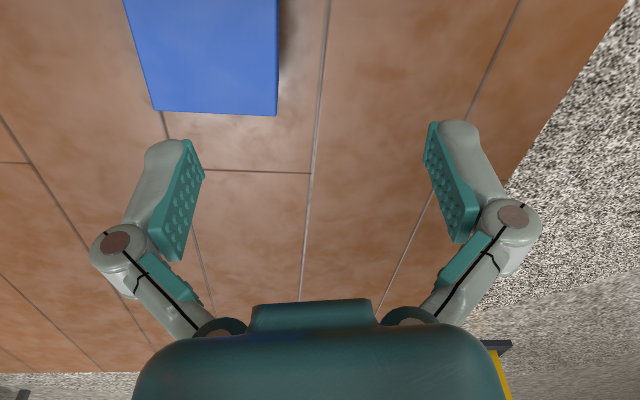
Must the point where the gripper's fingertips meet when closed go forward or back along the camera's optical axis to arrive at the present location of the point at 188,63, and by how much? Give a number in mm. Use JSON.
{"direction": "forward", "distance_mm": 133}

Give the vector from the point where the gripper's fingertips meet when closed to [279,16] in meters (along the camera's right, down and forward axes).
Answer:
(-0.027, -0.118, 0.161)

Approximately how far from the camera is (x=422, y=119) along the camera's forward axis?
0.357 metres

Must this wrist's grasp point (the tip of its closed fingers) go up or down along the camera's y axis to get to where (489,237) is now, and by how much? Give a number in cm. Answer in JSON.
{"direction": "down", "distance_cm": 2.5}

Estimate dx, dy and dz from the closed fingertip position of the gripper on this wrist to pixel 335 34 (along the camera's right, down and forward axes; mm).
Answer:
(15, -110, 173)

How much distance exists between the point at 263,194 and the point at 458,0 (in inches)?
10.32

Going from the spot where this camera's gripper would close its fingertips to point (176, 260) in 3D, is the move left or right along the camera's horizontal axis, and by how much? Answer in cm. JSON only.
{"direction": "left", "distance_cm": 3.6}

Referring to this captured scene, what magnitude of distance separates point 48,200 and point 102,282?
0.606ft

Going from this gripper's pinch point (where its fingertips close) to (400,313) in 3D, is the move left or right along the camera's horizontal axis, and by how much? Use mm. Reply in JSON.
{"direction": "right", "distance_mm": 18}

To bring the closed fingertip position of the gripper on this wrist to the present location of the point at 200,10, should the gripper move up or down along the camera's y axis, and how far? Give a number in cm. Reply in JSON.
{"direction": "up", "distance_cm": 9.6}

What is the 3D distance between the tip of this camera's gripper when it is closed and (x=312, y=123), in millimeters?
243

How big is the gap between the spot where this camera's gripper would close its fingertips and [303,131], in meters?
0.248

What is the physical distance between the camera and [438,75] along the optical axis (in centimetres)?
32.2

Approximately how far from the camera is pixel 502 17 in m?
0.287

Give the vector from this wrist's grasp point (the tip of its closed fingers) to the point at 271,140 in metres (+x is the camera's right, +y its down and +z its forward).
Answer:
(-0.044, -0.041, 0.250)

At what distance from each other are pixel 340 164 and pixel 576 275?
2.559 metres

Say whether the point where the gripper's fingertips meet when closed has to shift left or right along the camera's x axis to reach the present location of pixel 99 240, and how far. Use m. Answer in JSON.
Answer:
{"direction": "left", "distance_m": 0.049}

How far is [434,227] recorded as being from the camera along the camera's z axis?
1.599 feet

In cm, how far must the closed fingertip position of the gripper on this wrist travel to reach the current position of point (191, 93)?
18.4

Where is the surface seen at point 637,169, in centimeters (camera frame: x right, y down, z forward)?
(137.5, -13.2, 165.2)
